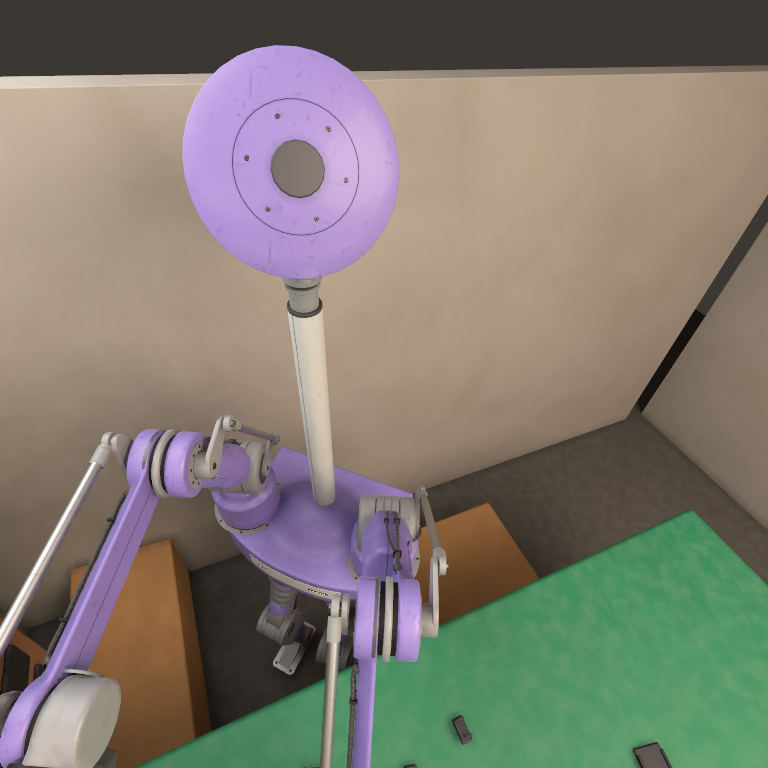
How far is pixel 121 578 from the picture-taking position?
0.605 m

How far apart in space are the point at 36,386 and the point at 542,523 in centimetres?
199.1

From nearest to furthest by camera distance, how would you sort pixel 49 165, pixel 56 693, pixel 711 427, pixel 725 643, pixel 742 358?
pixel 56 693 → pixel 49 165 → pixel 725 643 → pixel 742 358 → pixel 711 427

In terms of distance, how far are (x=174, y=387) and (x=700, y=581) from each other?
4.889 ft

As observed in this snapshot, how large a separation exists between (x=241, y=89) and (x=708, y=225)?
6.266 feet

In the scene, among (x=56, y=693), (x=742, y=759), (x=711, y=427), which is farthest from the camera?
(x=711, y=427)

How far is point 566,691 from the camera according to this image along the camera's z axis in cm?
102.8

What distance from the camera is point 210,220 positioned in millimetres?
532

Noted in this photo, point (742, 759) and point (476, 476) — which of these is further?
point (476, 476)

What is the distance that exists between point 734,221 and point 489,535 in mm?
1564

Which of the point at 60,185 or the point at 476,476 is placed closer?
the point at 60,185

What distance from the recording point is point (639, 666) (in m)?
1.074

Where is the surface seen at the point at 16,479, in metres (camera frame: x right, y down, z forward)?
(-0.989, 0.257, 1.263)

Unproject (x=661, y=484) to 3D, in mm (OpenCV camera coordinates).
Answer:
(1408, 510, 2380)

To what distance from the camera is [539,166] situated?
50.45 inches

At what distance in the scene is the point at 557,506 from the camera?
2.245 m

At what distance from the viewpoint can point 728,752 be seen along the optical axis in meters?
0.968

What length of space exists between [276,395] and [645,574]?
1.142 metres

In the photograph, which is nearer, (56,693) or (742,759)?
(56,693)

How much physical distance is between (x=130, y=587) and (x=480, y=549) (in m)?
1.255

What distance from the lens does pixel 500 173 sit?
49.02 inches

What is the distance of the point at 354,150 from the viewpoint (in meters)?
0.535

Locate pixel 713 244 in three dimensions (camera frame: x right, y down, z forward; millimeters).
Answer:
(1320, -559, 1879)
